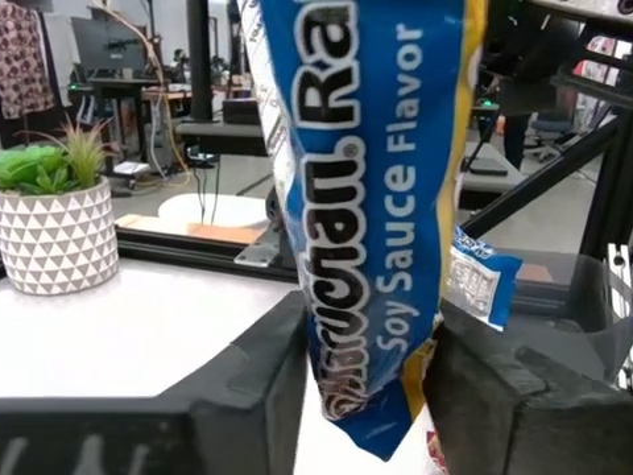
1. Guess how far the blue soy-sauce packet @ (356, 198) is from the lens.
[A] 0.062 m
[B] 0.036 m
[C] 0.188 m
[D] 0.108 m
[A]
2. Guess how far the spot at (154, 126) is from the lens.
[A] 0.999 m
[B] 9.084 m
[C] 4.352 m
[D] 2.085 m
[C]
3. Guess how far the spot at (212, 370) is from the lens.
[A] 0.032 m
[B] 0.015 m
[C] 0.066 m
[C]
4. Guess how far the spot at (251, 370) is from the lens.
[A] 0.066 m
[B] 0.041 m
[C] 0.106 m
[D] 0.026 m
[A]
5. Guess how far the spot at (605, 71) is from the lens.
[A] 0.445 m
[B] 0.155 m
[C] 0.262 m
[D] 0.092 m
[B]
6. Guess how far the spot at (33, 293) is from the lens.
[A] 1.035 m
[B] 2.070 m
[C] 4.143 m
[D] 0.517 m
[D]
